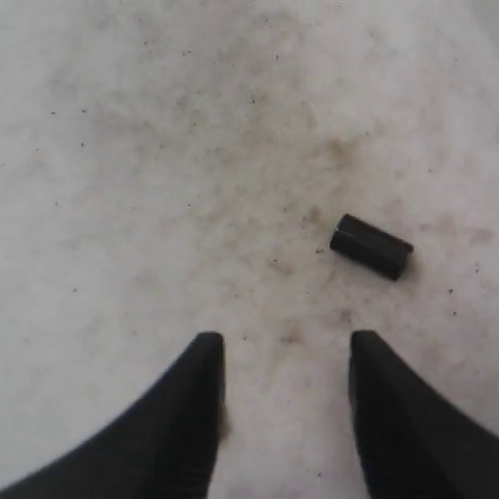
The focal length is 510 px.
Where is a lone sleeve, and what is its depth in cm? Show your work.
Position in the image: (371, 246)
Edge pixels: (334, 229), (407, 265)
Apparent span = √((407 − 334)² + (265 − 229)²) = 81 px
Real span ≈ 3.4 cm
Depth = focal length × real span / apparent span = 510 × 3.4 / 81 = 21.4 cm
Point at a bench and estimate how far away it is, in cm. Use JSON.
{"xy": [111, 156], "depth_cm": 24.5}
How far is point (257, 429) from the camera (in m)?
0.214
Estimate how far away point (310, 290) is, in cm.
22.3
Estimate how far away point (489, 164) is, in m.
0.227
